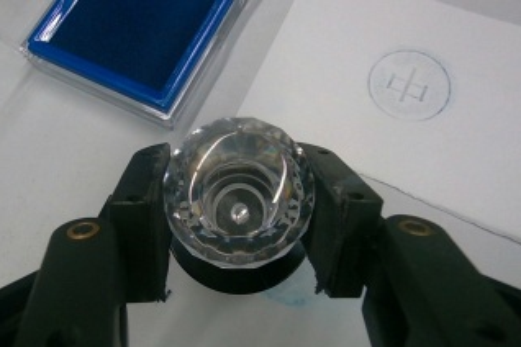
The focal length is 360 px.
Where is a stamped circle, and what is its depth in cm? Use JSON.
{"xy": [408, 77], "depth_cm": 17.6}
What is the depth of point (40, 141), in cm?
18.1
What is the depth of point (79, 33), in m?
0.178
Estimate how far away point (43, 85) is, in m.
0.189
